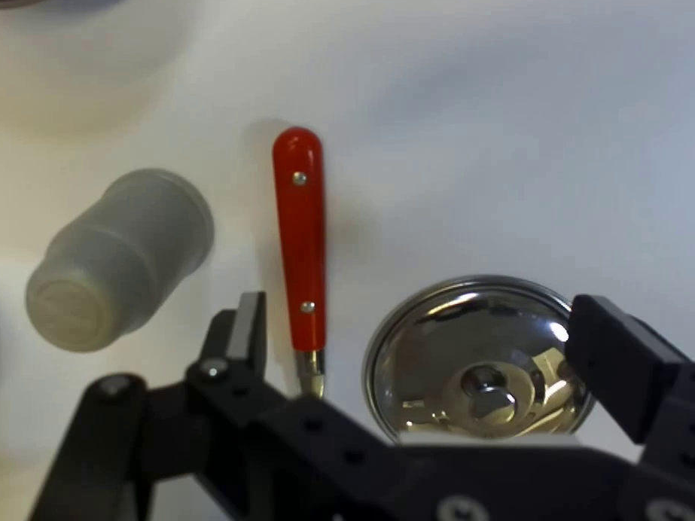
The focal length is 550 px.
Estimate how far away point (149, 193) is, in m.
0.194
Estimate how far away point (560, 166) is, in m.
0.200
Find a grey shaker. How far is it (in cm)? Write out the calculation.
Pixel: (122, 257)
Endpoints: (75, 219), (161, 305)
Apparent size = sqrt((161 - 75)^2 + (305 - 219)^2) = 122 px
True size: about 3.7 cm
Distance from the camera = focal length * true size / apparent size = 550 * 3.7 / 122 = 16.7 cm
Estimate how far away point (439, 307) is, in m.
0.214
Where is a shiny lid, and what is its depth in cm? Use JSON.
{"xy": [468, 348], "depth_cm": 21.6}
